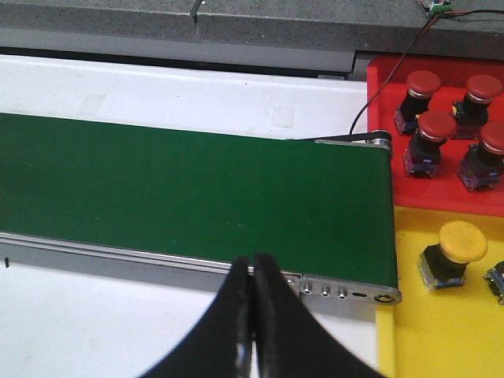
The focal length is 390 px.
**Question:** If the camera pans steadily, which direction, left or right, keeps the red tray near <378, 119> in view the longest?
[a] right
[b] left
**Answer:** [a]

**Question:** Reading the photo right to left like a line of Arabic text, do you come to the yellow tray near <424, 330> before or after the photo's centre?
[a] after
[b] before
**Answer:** [b]

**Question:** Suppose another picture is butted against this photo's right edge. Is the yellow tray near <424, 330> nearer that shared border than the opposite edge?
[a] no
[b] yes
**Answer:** [b]

